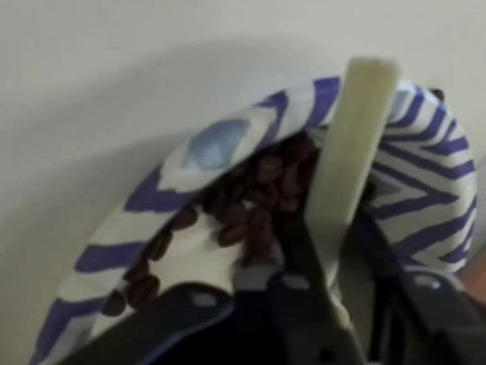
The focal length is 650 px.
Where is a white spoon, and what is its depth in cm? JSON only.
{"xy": [354, 133], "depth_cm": 14.7}
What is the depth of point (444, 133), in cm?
17.4
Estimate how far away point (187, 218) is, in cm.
18.4
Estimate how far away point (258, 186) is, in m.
0.19
